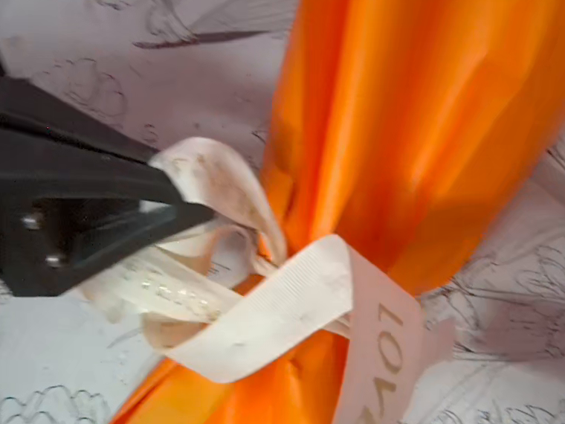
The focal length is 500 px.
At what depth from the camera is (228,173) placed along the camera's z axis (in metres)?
0.175

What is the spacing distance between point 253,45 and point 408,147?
0.554 ft

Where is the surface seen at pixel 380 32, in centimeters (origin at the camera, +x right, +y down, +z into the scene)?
(3.1, -5.2, 16.3)

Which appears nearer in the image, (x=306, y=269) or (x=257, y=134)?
(x=306, y=269)

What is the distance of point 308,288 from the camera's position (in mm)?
159

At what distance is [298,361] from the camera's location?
18.7cm

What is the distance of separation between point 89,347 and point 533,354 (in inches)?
9.72

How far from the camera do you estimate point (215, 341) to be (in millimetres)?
184

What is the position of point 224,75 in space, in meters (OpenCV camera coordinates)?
(-0.034, -0.076, 0.321)

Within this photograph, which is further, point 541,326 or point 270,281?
point 541,326

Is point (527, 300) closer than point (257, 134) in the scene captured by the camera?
Yes

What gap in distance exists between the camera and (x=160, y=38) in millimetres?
350

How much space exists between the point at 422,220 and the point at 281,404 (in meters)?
0.085

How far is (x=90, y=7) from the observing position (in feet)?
1.258

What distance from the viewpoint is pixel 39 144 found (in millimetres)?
170

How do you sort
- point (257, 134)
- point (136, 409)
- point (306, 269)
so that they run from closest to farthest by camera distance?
point (306, 269), point (136, 409), point (257, 134)

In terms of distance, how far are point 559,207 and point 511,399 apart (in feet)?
0.277

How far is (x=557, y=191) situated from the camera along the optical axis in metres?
0.228

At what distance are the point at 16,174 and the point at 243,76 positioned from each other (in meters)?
0.177

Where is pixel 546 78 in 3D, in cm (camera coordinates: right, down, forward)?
(9.0, -4.2, 17.2)

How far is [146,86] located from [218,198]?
194 millimetres

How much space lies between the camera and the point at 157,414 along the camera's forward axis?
202 mm

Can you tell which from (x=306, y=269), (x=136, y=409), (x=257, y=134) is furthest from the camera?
(x=257, y=134)
